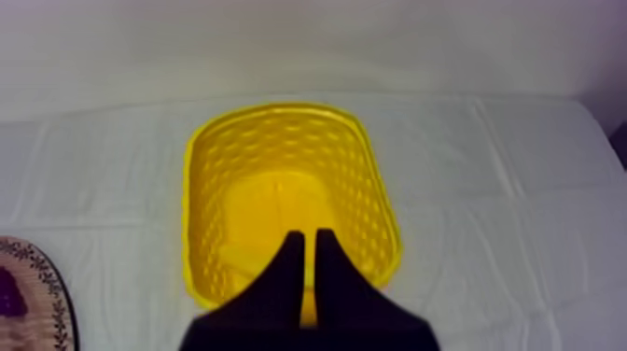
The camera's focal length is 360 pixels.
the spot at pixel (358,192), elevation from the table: 0.059 m
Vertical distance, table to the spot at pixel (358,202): 0.053 m
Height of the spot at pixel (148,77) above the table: 0.048 m
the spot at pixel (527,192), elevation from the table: 0.000 m
